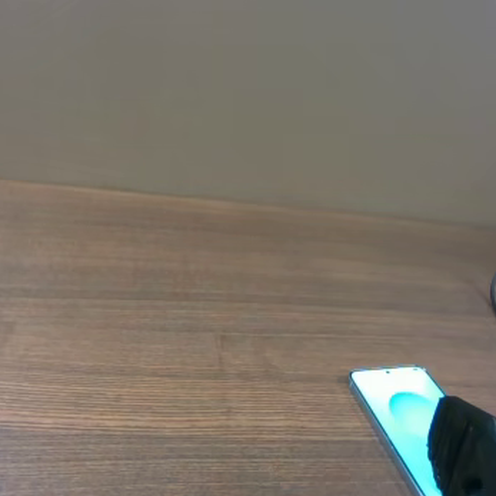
Q1. Report fingertip-to-phone seen at (398, 390) range. Answer in a sentence.
A1. The gap is 0.300 meters.

